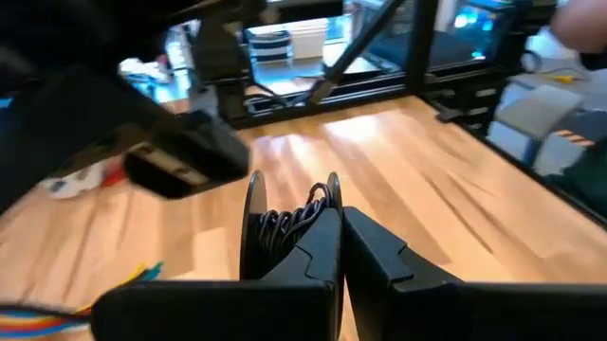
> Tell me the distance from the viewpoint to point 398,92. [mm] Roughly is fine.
598 mm
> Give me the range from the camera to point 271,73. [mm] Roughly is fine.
2754 mm
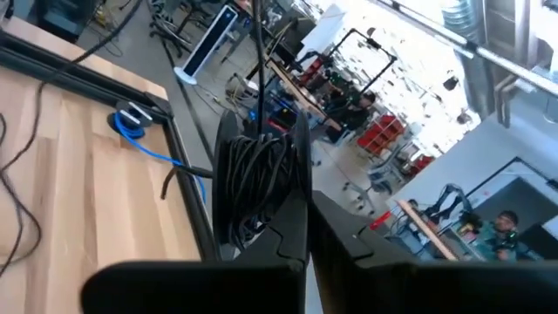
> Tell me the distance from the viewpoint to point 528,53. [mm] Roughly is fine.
3103 mm
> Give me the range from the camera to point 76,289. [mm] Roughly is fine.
278 mm
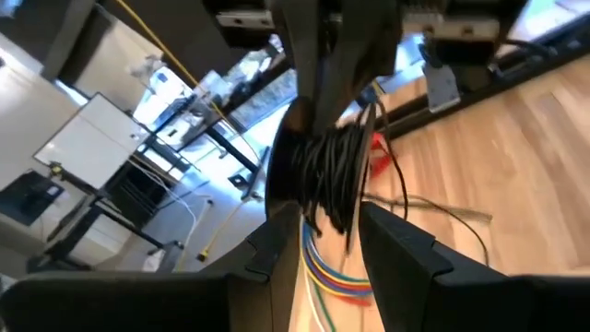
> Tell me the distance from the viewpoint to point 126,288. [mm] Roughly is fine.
35 mm
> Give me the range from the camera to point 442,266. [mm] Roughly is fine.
60 mm
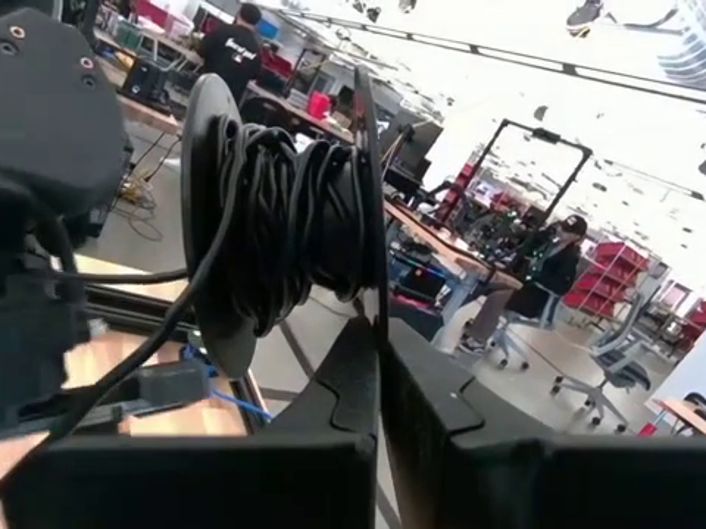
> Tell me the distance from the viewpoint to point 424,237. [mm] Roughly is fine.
3265 mm
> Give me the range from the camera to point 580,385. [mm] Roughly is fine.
4064 mm
